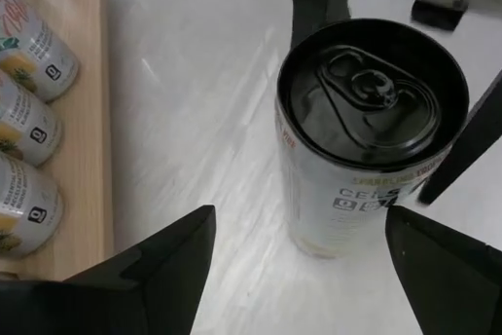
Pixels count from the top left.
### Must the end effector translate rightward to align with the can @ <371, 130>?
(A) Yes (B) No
(A) Yes

